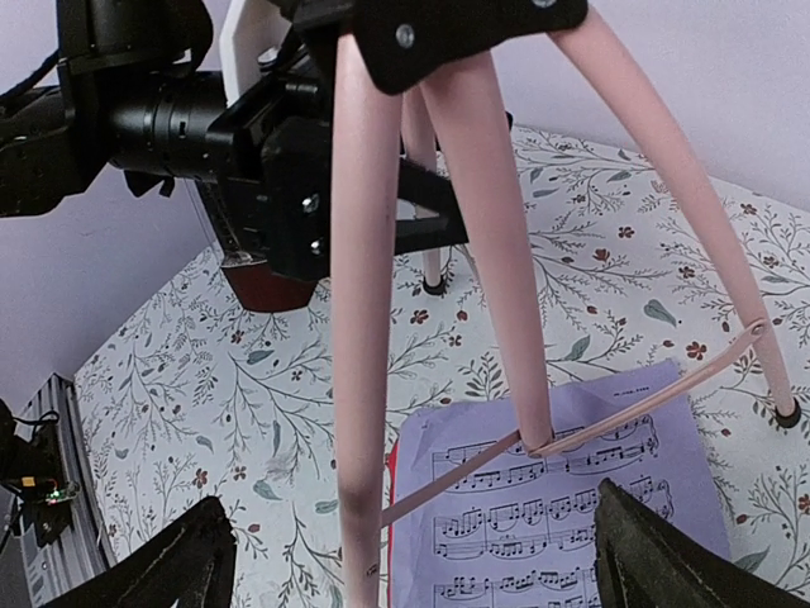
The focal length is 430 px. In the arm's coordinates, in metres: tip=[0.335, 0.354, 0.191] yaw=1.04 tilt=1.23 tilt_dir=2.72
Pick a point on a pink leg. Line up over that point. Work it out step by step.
Pink leg: pixel (361, 381)
Where the gripper would land: (505, 586)
Error right in the image ≈ -0.005 m
Error up in the image ≈ 0.028 m
Image right, in the arm's axes = (cos(yaw), sin(yaw)) = (cos(1.04), sin(1.04)) = (0.506, 0.862)
Image up, in the arm's axes = (-sin(yaw), cos(yaw)) = (-0.862, 0.506)
Move = error right × image right + error up × image up = -0.005 × (0.506, 0.862) + 0.028 × (-0.862, 0.506) = (-0.027, 0.010) m
Target = tip + move = (0.335, 0.354) + (-0.027, 0.010) = (0.308, 0.364) m
Distance to move = √((-0.027)² + 0.010²) = 0.029 m
Lined up already (within 0.02 m)? 0.029 ≥ 0.02, so no
